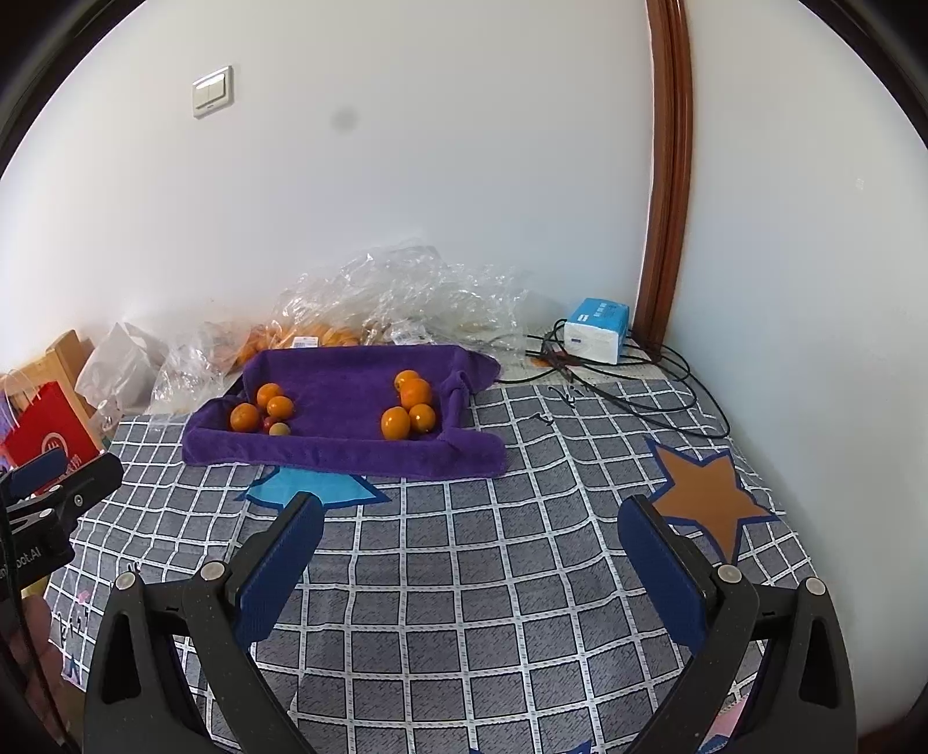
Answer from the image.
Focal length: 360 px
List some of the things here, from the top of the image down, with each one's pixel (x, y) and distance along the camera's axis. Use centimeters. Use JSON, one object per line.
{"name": "clear plastic bag", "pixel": [405, 294], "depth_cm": 57.1}
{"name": "blue tissue pack", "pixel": [597, 330], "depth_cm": 51.4}
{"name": "black cable", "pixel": [552, 351], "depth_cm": 52.6}
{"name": "clear plastic bag", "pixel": [195, 368], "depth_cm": 45.7}
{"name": "orange fruit", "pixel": [414, 391], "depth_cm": 41.4}
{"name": "orange fruit", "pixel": [267, 391], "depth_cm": 42.4}
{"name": "purple cloth tray", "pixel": [340, 395], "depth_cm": 46.2}
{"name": "orange fruit", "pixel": [279, 407], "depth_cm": 40.5}
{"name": "orange fruit", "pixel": [423, 417], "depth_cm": 39.1}
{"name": "orange fruit", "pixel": [244, 417], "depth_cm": 38.2}
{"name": "orange fruit", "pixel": [395, 422], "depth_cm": 37.1}

